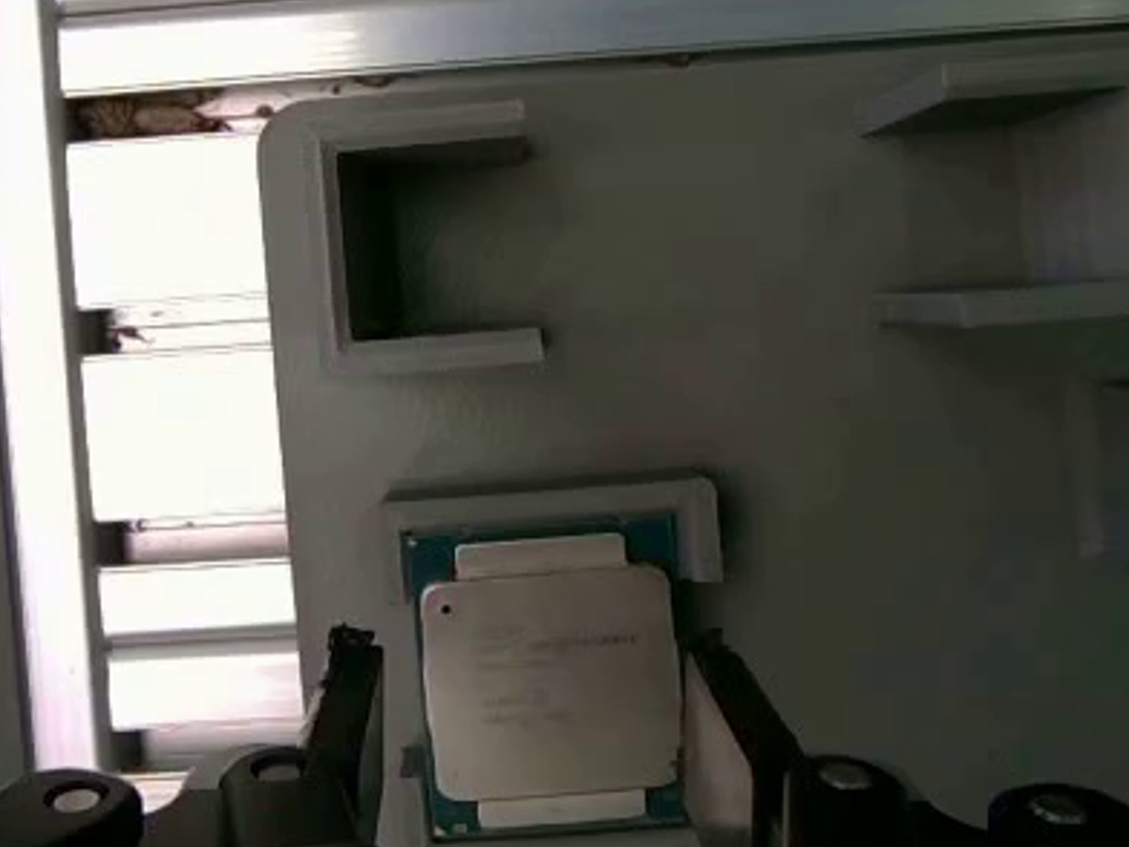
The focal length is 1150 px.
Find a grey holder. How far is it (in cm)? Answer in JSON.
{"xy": [1041, 154], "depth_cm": 19.1}
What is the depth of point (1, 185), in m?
0.213
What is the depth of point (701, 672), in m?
0.139
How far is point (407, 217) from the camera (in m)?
0.205
